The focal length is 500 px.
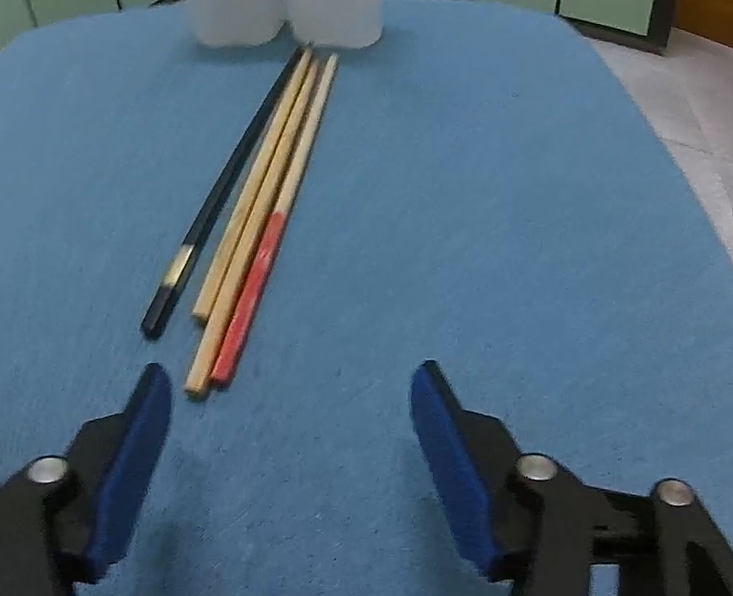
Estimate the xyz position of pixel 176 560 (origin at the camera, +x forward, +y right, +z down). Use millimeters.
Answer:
(116, -48, 73)

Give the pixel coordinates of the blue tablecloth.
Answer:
(494, 215)

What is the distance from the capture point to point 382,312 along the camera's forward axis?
0.565 feet

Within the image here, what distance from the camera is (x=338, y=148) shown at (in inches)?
9.18

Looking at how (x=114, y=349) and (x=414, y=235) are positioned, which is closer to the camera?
(x=114, y=349)

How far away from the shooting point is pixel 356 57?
301mm

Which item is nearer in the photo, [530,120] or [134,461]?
[134,461]

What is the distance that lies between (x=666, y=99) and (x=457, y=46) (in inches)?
55.78

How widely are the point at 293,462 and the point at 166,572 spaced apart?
49 millimetres

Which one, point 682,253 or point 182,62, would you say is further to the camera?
point 182,62

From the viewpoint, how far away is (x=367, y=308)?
6.82 inches

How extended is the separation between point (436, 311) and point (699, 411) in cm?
10.5

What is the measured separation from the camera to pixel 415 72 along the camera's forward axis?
28.7 centimetres

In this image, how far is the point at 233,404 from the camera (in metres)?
0.148

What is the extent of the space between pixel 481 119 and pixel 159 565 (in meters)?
0.248

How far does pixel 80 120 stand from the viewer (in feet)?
0.851

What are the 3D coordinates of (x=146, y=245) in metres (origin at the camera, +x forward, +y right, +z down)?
(0.191, -0.090, -0.020)

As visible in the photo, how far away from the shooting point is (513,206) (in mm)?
208
